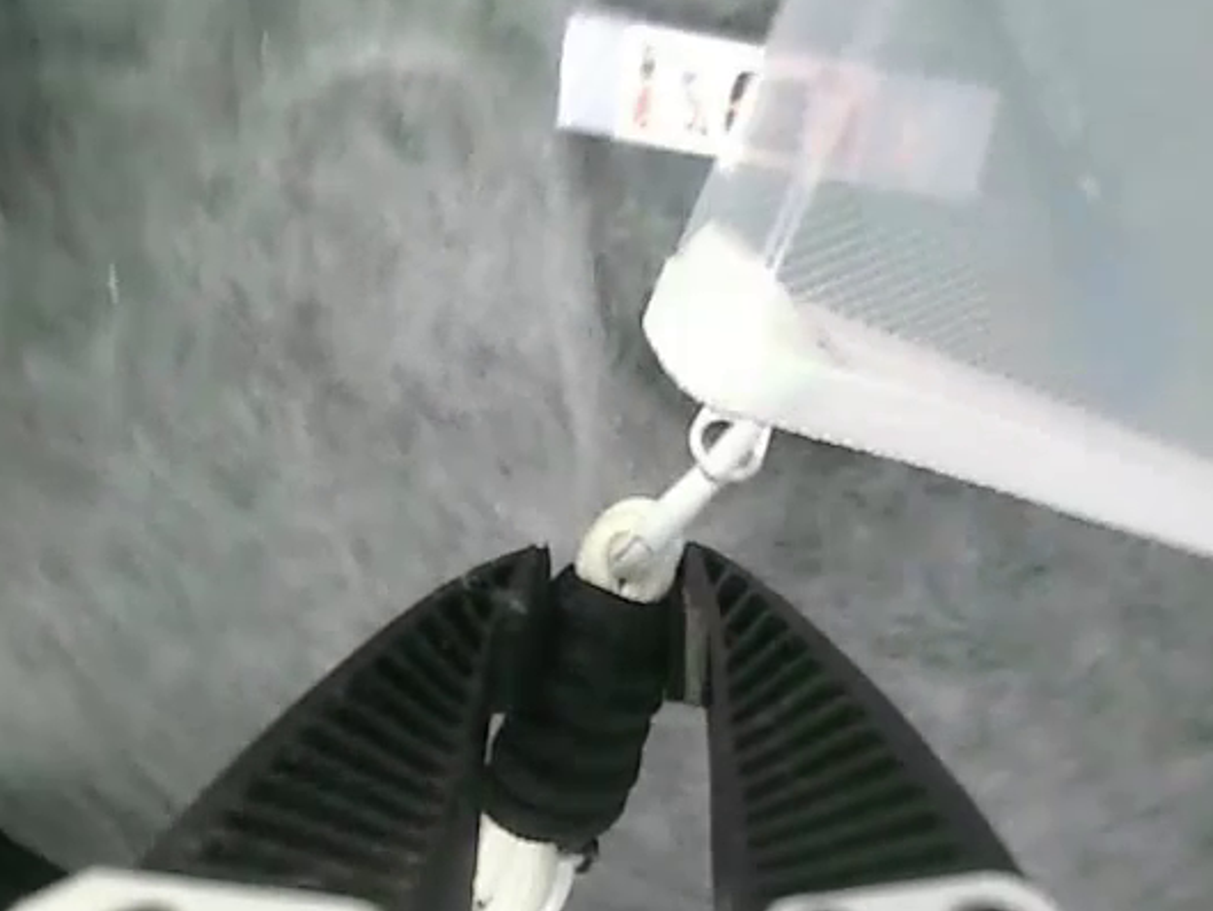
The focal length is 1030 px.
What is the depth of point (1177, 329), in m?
0.169
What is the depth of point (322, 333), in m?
0.172
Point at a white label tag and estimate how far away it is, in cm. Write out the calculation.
Pixel: (659, 90)
Endpoints: (562, 70), (988, 150)
Size in pixels = √((988 − 562)² + (150 − 70)²) = 433 px
Physical size ≈ 6.6 cm
Distance = focal length × physical size / size in pixels = 1030 × 6.6 / 433 = 15.7 cm
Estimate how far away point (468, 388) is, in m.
0.175
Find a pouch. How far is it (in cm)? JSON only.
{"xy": [1062, 205], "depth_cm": 16.1}
